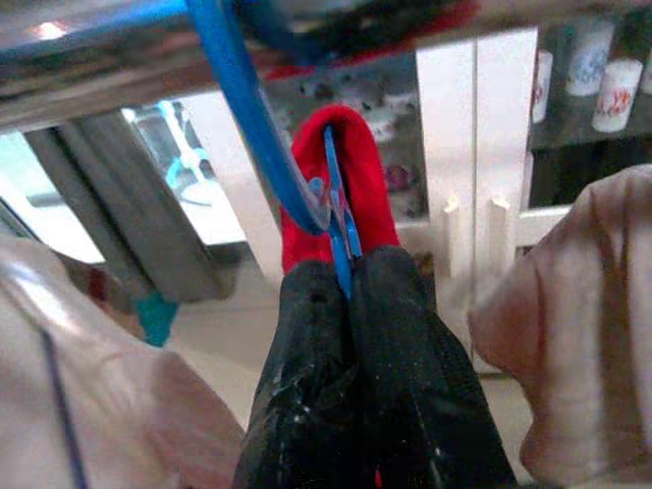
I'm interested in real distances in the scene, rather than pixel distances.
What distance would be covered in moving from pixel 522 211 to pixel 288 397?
637 millimetres

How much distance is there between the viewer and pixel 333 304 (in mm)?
77

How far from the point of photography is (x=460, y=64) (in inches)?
18.27

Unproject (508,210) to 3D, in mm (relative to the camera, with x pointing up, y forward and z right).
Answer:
(41, 566, 250)

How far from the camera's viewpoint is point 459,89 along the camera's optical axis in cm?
48.2

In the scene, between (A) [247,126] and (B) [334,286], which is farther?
(B) [334,286]

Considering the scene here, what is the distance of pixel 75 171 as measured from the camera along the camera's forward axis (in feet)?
3.16

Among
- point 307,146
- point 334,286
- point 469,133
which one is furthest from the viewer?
point 469,133

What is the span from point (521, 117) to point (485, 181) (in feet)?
0.32

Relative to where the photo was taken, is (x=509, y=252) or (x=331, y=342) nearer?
(x=331, y=342)

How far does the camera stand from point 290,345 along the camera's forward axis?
0.213 feet

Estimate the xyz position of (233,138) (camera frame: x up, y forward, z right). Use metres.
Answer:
(0.150, 0.608, -0.137)

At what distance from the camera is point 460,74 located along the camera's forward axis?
18.55 inches

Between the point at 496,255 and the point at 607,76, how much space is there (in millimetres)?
289

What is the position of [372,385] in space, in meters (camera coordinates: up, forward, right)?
(-0.022, 0.061, 0.007)

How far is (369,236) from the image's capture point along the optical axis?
0.453 feet

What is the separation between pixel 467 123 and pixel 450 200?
120 mm

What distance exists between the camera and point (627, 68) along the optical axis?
564 mm

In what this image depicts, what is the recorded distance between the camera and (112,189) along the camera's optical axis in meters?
1.01

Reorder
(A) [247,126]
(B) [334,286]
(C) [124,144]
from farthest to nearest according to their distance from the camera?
1. (C) [124,144]
2. (B) [334,286]
3. (A) [247,126]

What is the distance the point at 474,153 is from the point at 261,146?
1.731 ft

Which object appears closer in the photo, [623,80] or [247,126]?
[247,126]
